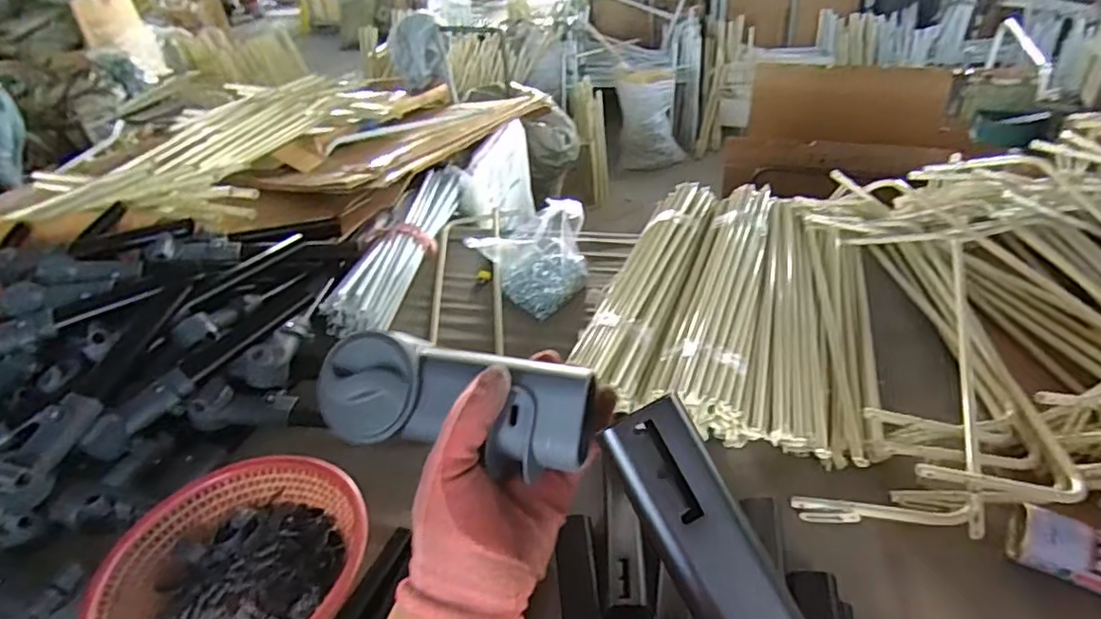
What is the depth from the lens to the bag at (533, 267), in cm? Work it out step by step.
Edges: (479, 253), (582, 204)
True span across the line of sight ≈ 24.2 cm
Span in the image = √((582 − 479)² + (253 − 204)²) = 114 px
Focal length ≈ 600 px
Depth = focal length × true span ÷ span in the image = 600 × 24.2 ÷ 114 = 127.4 cm
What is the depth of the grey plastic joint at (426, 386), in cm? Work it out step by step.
Edges: (317, 380), (594, 433)
True span across the line of sight ≈ 16.7 cm
Span in the image = √((594 − 317)² + (433 − 380)²) = 282 px
Depth = focal length × true span ÷ span in the image = 600 × 16.7 ÷ 282 = 35.5 cm
